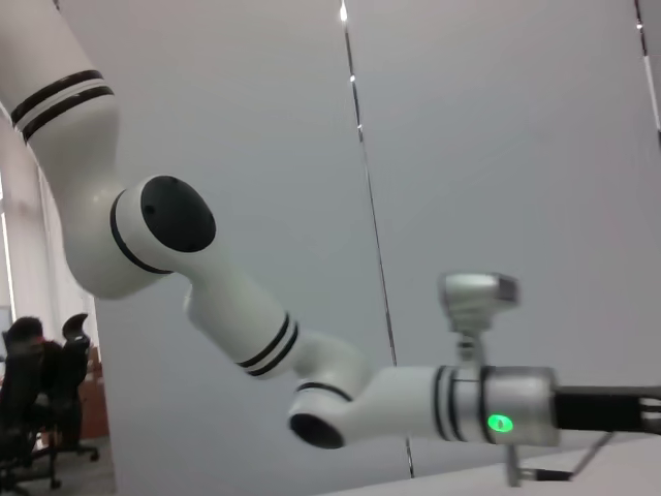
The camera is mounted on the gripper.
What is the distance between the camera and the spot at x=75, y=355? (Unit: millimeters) Around 4218 mm.
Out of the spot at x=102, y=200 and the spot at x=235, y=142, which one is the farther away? The spot at x=235, y=142.
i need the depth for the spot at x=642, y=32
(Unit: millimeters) Around 874 mm.
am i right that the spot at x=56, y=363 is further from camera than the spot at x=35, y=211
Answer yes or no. No.
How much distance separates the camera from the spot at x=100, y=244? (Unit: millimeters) Around 433 mm.
